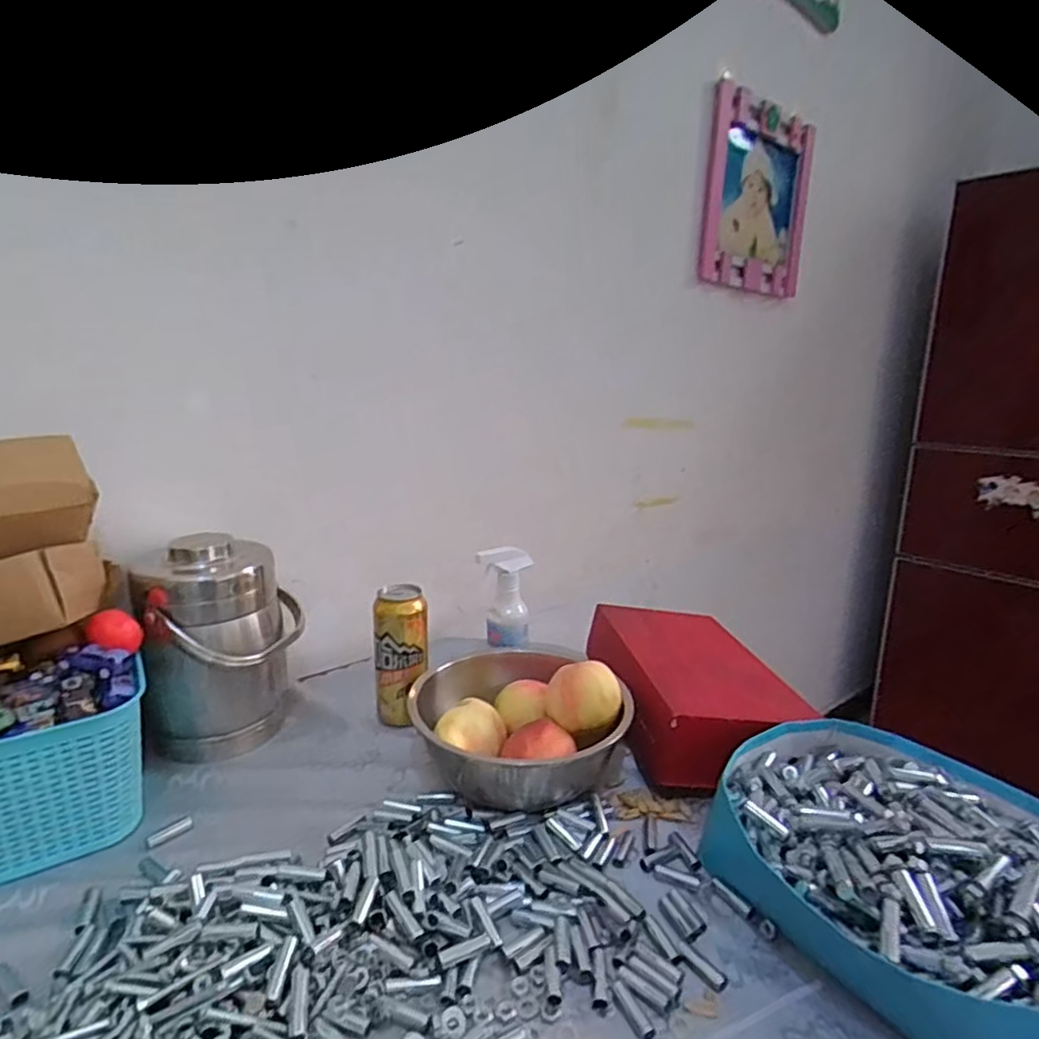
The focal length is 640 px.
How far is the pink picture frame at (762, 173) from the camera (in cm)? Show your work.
Endpoints: (765, 98), (744, 293)
Physical span ≈ 40.5 cm
Apparent span = √((765 − 744)² + (293 − 98)²) = 196 px
Distance = focal length × physical span / apparent span = 640 × 40.5 / 196 = 132.2 cm
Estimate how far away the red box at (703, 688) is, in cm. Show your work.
Endpoints: (596, 607), (717, 783)
Physical span ≈ 26.1 cm
Apparent span = √((717 − 596)² + (783 − 607)²) = 214 px
Distance = focal length × physical span / apparent span = 640 × 26.1 / 214 = 78.1 cm
